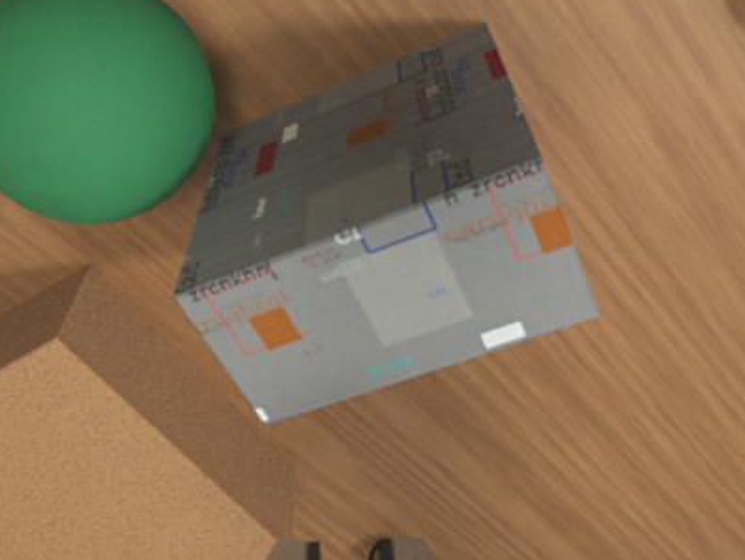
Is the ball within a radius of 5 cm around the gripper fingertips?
nope
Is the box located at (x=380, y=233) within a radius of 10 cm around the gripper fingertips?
yep
